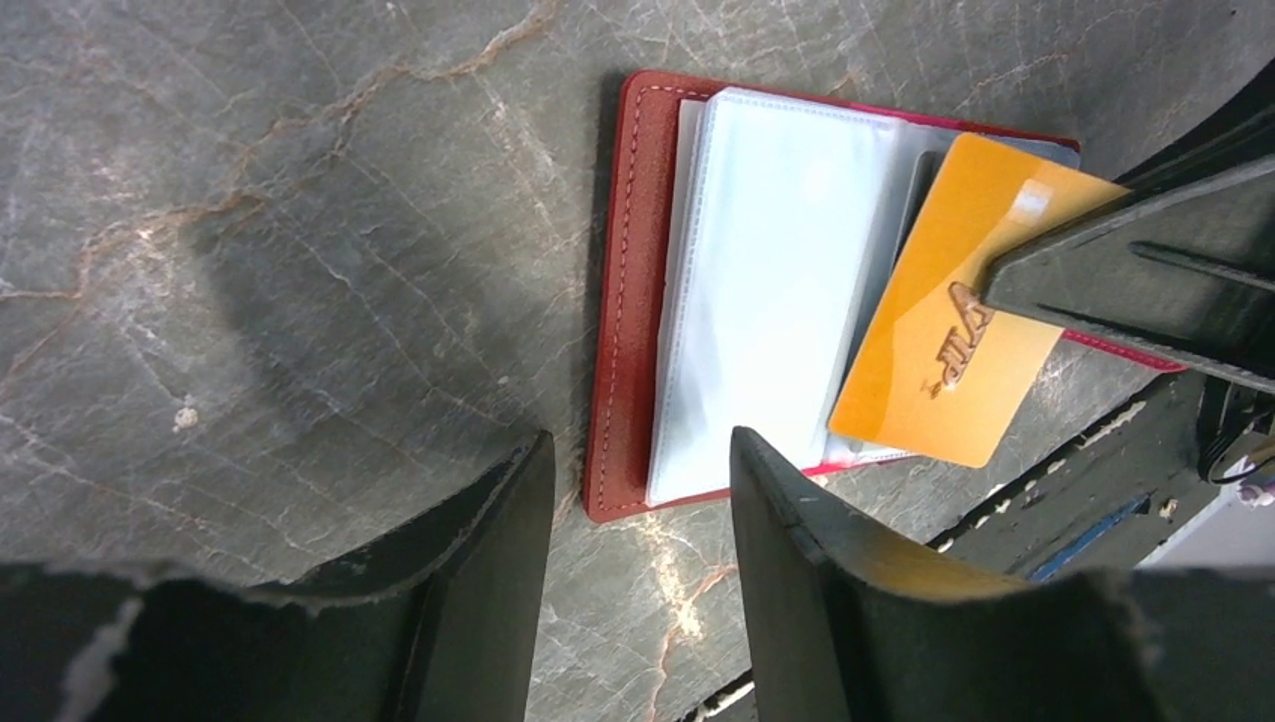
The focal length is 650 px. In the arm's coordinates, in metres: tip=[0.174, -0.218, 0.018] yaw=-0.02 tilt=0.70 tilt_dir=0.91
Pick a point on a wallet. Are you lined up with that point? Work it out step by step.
Wallet: at (621, 417)
Going straight down, the gripper lands at: (625, 431)
Error right in the image ~ -0.001 m
Error up in the image ~ 0.004 m
Image right, in the arm's axes = (cos(yaw), sin(yaw)) = (cos(-0.02), sin(-0.02)) = (1.000, -0.020)
Image up, in the arm's axes = (-sin(yaw), cos(yaw)) = (0.020, 1.000)
Move = error right * image right + error up * image up = -0.001 * (1.000, -0.020) + 0.004 * (0.020, 1.000) = (-0.001, 0.004) m
Target = tip + move = (0.174, -0.218) + (-0.001, 0.004) = (0.173, -0.214) m
Distance to move = sqrt((-0.001)**2 + 0.004**2) = 0.004 m
Lined up (within 0.02 m)? 0.004 < 0.02, so yes
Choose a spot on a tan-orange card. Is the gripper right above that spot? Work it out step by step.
Tan-orange card: at (949, 360)
Going straight down, the gripper lands at: (625, 431)
Error right in the image ~ 0.093 m
Error up in the image ~ 0.008 m
Image right, in the arm's axes = (cos(yaw), sin(yaw)) = (cos(-0.02), sin(-0.02)) = (1.000, -0.020)
Image up, in the arm's axes = (-sin(yaw), cos(yaw)) = (0.020, 1.000)
Move = error right * image right + error up * image up = 0.093 * (1.000, -0.020) + 0.008 * (0.020, 1.000) = (0.093, 0.006) m
Target = tip + move = (0.174, -0.218) + (0.093, 0.006) = (0.267, -0.212) m
Distance to move = sqrt(0.093**2 + 0.006**2) = 0.093 m
Lined up (within 0.02 m)? 0.093 >= 0.02, so no
